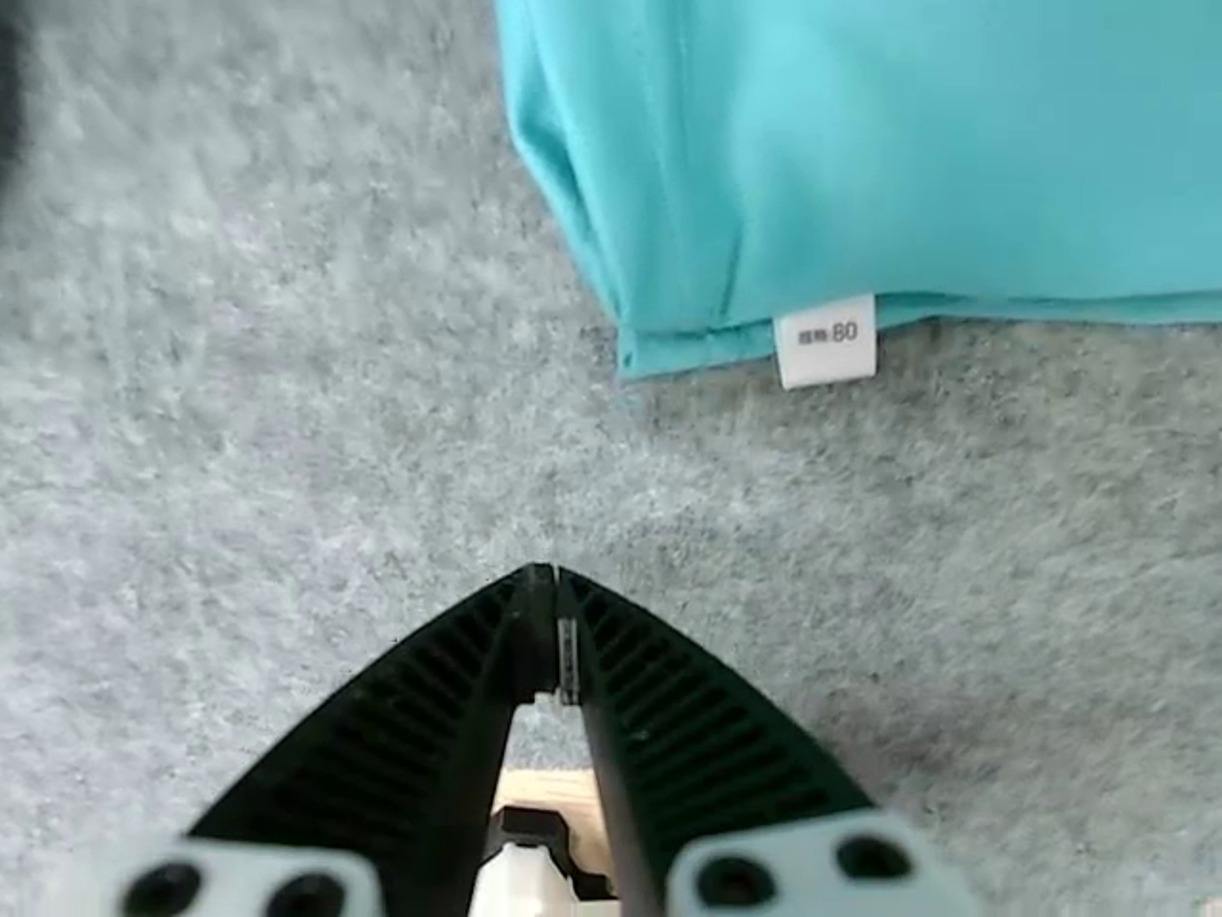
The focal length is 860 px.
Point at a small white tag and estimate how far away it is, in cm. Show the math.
Pixel: (825, 342)
Opposite edges: (778, 349), (874, 334)
Apparent size = √((874 − 778)² + (349 − 334)²) = 97 px
Physical size ≈ 1.5 cm
Depth = focal length × physical size / apparent size = 860 × 1.5 / 97 = 13.3 cm
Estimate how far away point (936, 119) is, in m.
0.114
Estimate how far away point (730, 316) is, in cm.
12.4
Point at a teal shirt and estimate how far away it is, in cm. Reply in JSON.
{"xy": [745, 163], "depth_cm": 11.2}
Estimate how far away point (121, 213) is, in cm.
13.2
